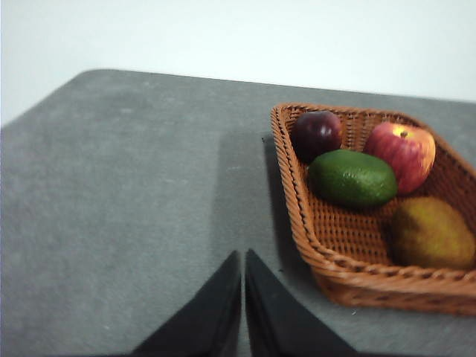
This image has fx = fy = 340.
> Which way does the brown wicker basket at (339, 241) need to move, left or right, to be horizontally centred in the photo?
left
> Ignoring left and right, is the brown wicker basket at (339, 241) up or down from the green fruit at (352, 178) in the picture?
down
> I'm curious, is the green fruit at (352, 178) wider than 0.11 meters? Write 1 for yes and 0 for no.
0
